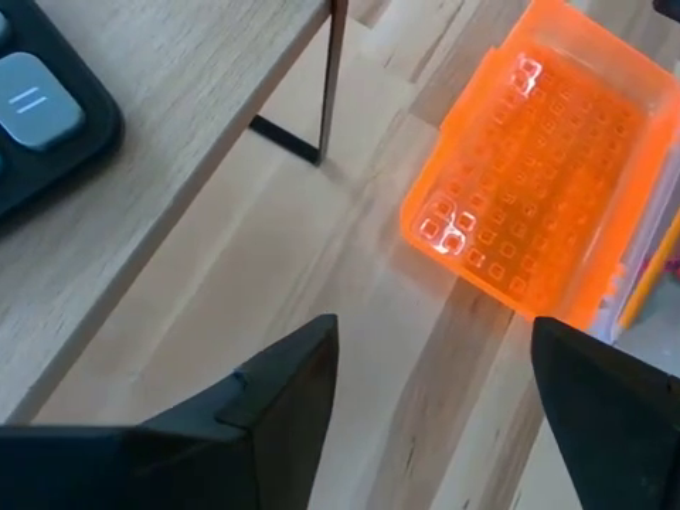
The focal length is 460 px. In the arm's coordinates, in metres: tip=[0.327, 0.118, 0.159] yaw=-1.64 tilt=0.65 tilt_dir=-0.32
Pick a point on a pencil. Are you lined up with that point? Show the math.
Pencil: pixel (641, 298)
Where the gripper would land if it went straight down: (366, 370)
Offset right in the picture ≈ 0.164 m
Offset up in the picture ≈ 0.042 m
Picture right, in the arm's axes = (cos(yaw), sin(yaw)) = (cos(-1.64), sin(-1.64)) = (-0.069, -0.998)
Picture up, in the arm's axes = (-sin(yaw), cos(yaw)) = (0.998, -0.069)
Move = offset right × picture right + offset up × picture up = 0.164 × (-0.069, -0.998) + 0.042 × (0.998, -0.069) = (0.031, -0.167) m
Target = tip + move = (0.327, 0.118) + (0.031, -0.167) = (0.358, -0.049) m
Distance to move = √(0.031² + (-0.167)²) = 0.170 m
Lined up (within 0.02 m)? 0.170 ≥ 0.02, so no
